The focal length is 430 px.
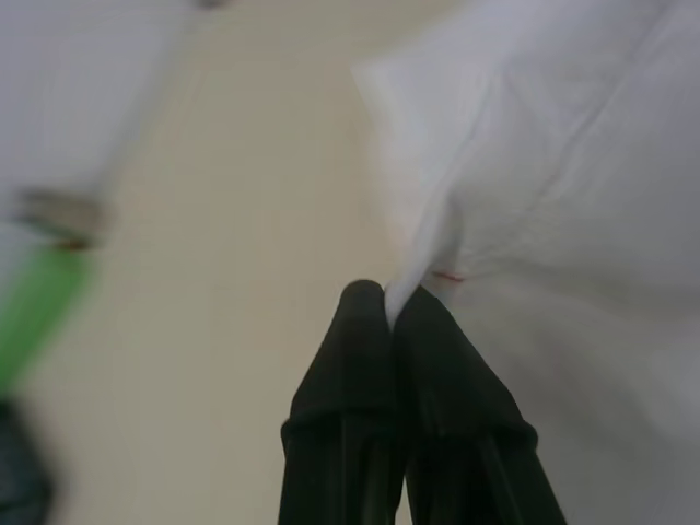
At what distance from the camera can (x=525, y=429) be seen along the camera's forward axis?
6.1 centimetres

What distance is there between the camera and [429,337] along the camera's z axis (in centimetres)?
6.8

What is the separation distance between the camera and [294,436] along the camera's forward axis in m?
0.062

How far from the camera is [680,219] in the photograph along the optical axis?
0.143 m

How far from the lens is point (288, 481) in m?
0.058

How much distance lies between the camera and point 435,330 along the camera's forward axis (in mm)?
69
